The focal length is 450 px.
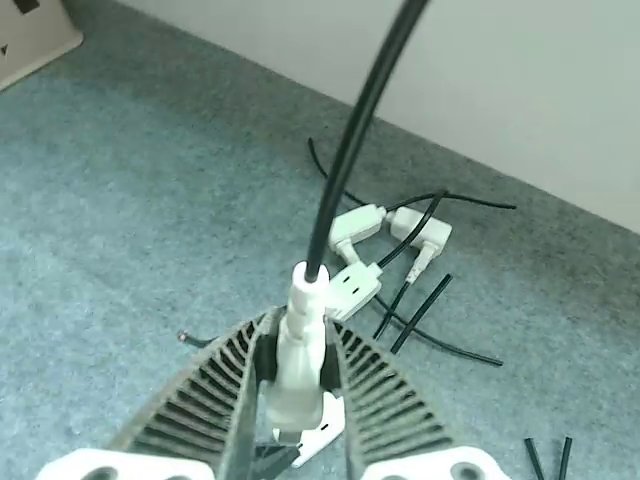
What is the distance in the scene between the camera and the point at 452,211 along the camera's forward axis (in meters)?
0.43

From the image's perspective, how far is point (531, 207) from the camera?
43.8 centimetres

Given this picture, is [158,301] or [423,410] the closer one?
[423,410]

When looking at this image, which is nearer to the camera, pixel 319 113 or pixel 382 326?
pixel 382 326

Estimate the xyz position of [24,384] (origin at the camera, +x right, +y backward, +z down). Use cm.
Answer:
(-23.5, -34.4, 11.0)

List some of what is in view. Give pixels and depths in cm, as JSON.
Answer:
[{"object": "plug", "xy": [297, 370], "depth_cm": 11.3}]

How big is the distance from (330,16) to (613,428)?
0.42 metres

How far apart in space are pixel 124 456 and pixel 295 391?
0.05 metres

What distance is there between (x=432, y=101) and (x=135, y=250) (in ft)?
1.01

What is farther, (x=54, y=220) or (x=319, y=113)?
(x=319, y=113)

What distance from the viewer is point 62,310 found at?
1.227 feet

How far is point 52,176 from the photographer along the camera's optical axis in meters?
0.44

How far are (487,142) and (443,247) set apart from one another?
4.78 inches

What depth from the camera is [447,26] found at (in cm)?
36.6

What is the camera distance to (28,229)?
409 millimetres

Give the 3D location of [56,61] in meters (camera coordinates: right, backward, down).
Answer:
(-0.315, -0.516, -0.205)

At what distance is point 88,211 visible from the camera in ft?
1.38

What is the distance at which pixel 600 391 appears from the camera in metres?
0.36
